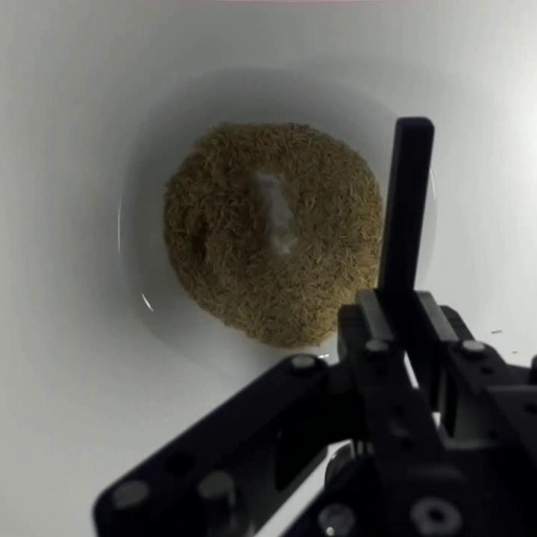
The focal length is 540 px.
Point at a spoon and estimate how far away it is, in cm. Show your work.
Location: (407, 205)
Opposite edges: (394, 304), (416, 117)
Apparent size = √((416 - 394)² + (304 - 117)²) = 188 px
Real size ≈ 5.5 cm
Depth = focal length · real size / apparent size = 540 · 5.5 / 188 = 15.8 cm
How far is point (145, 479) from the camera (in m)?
0.087
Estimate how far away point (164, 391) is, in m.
0.443
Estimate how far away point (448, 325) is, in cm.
14.5
